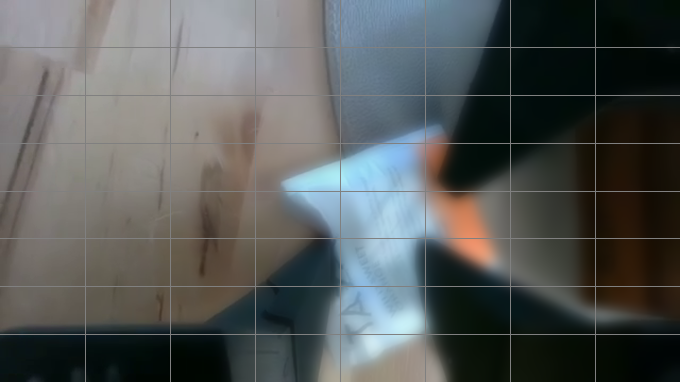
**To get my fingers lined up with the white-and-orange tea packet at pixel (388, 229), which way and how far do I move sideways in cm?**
Right by 0.4 cm

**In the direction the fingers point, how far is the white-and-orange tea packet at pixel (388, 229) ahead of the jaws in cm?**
0.6 cm

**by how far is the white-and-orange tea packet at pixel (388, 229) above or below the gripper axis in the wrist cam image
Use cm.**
Up by 0.4 cm

